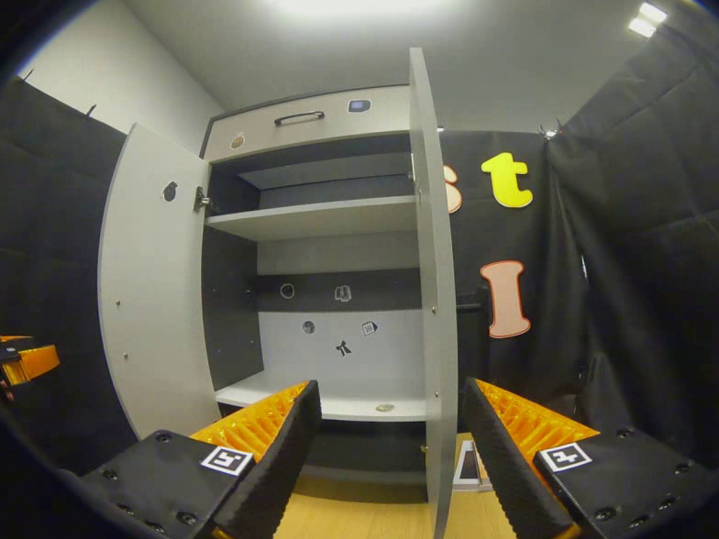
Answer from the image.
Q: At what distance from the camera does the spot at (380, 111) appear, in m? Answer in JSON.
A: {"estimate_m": 0.519}
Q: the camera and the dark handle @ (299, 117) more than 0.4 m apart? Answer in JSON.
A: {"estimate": true}
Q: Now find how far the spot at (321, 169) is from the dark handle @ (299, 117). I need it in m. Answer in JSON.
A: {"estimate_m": 0.163}
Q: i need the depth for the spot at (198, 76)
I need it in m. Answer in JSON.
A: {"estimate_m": 1.247}
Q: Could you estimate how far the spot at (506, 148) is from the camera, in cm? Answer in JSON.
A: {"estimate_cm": 103.8}
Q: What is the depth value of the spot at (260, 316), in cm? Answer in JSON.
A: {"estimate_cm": 79.4}
